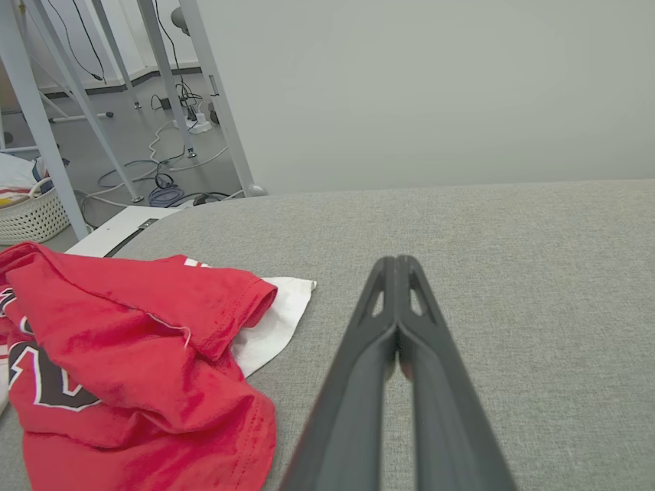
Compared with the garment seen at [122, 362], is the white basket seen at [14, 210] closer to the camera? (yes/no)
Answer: No.
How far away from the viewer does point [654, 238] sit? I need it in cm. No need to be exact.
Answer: 29
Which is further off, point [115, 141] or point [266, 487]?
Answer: point [115, 141]
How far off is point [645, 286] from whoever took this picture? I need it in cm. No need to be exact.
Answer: 25
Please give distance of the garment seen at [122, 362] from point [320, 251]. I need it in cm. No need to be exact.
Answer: 18
